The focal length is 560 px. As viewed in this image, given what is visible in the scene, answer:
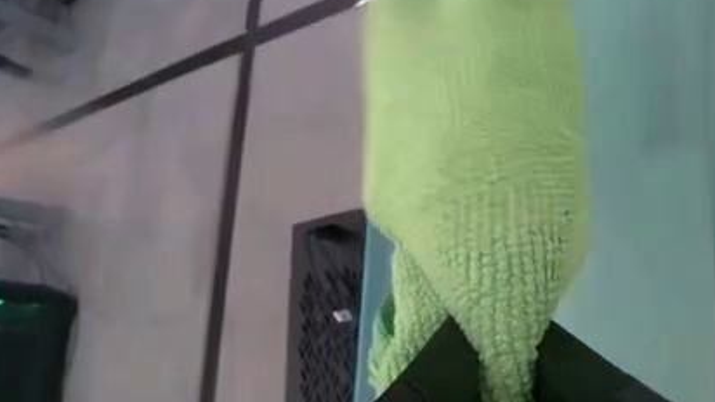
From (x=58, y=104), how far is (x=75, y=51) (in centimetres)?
24.1

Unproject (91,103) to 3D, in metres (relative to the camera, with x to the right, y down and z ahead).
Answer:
(-1.026, -0.378, 2.391)

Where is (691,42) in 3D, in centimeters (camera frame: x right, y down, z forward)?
(11.9, -5.7, 18.9)

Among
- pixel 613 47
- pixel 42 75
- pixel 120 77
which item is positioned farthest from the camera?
pixel 42 75

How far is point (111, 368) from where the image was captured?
6.028 feet

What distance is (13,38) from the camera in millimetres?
2890

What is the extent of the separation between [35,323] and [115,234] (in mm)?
387

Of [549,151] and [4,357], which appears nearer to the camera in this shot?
[549,151]

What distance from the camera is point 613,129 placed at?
7.91 inches

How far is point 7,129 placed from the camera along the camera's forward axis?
288.3 cm

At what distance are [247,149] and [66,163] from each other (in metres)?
1.126

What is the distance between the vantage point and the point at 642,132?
0.193 meters

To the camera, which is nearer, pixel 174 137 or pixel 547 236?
pixel 547 236

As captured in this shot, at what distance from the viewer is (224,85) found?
1789mm

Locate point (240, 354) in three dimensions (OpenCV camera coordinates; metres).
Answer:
(-0.289, 0.388, 1.450)

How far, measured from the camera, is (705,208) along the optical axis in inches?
6.76

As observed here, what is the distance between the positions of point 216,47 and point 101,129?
683 mm

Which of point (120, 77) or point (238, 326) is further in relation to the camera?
point (120, 77)

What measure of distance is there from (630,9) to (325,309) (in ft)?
1.515

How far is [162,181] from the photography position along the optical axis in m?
1.894

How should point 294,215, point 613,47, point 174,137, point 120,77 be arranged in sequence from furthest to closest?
point 120,77, point 174,137, point 294,215, point 613,47

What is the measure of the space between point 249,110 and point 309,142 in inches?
11.97

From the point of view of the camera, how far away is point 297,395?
603mm
